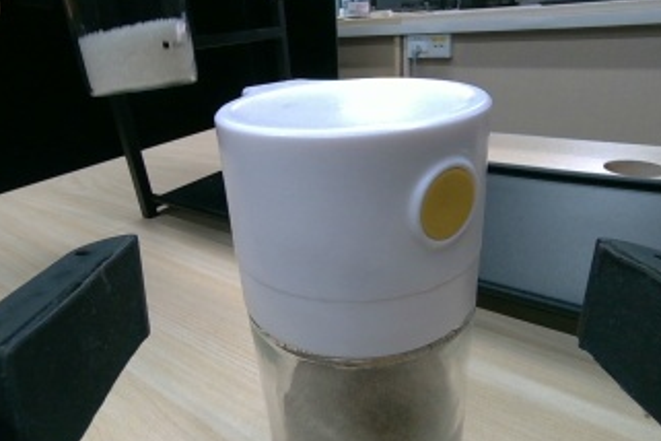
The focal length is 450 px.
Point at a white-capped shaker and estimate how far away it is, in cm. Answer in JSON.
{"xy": [357, 227], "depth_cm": 8.6}
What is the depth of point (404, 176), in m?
0.082
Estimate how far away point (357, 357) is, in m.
0.100
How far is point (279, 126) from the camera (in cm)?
8.4
